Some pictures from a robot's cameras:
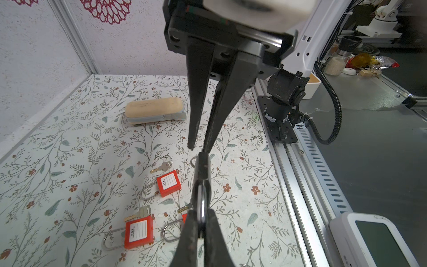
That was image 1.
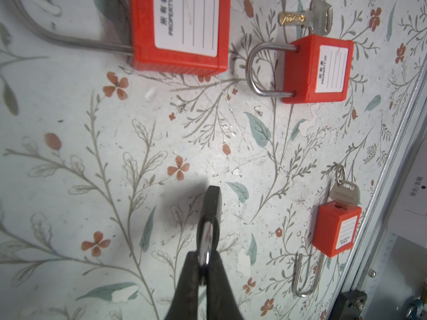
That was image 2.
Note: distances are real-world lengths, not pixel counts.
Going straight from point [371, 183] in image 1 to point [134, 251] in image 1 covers 516 millimetres.
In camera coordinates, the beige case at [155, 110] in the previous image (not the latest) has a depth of 450 millimetres.
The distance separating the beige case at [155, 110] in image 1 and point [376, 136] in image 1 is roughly 639 millimetres.
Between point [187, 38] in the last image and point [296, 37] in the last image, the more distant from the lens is point [296, 37] in the last image.
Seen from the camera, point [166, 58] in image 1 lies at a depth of 683 millimetres.
